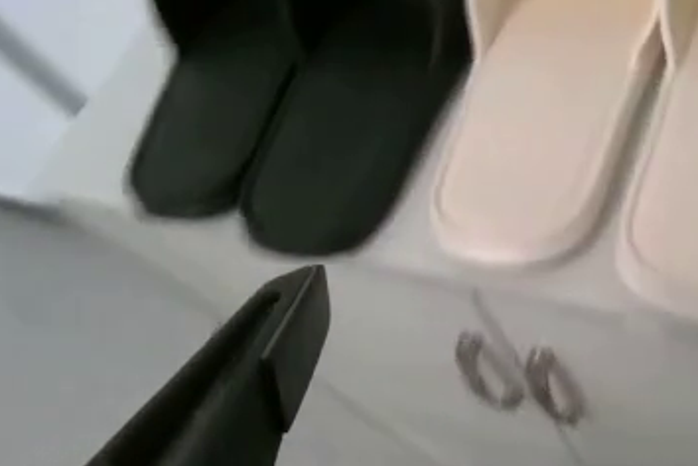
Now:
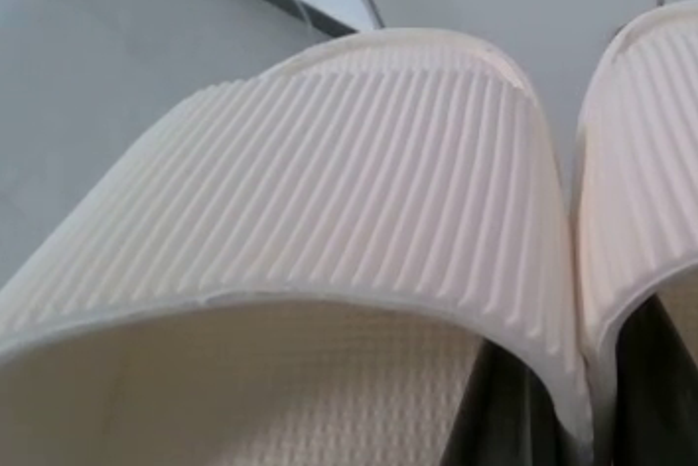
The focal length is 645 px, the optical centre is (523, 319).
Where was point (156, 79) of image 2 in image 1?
[66, 354]
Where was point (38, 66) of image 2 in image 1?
out of view
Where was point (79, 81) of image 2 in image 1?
out of view
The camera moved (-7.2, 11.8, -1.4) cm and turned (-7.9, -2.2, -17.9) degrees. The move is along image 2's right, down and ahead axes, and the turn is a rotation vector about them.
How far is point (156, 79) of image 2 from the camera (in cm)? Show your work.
Match in image 1: (66, 354)
Lens distortion: small
Corrected for the turn = (66, 354) rotated by (7.9, 2.2, 17.9) degrees = (119, 129)
Disparity in y = 129 - 79 = 50 px
Pixels from centre = 129 - 319 = -190 px
Depth = (focal length * move down - pixels from centre * move ahead) / disparity = (645 * 11.8 - (-190) * (-1.4)) / 50 = (7611 - 266) / 50 = 7345 / 50 = 146.9 cm
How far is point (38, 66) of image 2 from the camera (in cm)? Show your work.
Match in image 1: out of view, so can't triangulate
Depth by eye ~ 152.2 cm
